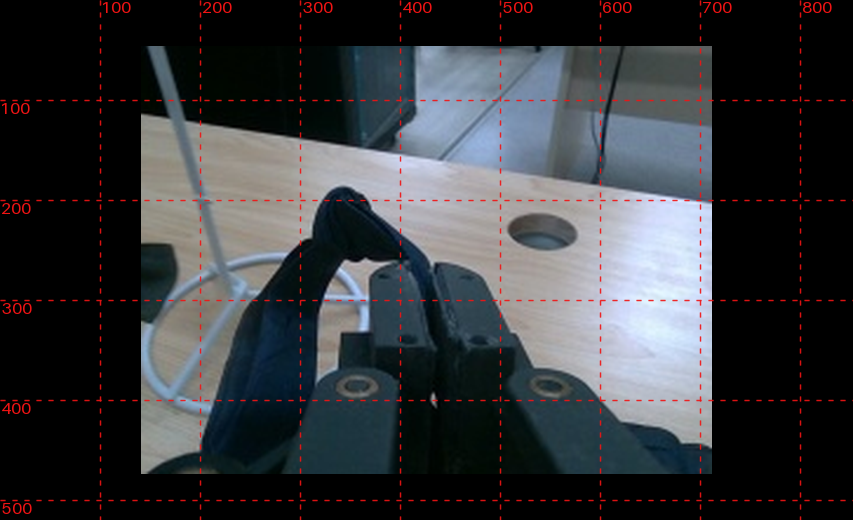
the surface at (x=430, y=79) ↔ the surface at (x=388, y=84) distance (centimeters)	89
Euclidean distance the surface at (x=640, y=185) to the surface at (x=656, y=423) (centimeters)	173
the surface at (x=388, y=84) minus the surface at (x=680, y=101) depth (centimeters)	55
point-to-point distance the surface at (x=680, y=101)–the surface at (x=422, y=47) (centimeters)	220
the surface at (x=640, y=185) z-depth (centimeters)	183
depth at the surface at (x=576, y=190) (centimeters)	44
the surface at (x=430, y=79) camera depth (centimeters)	273
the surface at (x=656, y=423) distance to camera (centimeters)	25
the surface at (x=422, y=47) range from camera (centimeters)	324
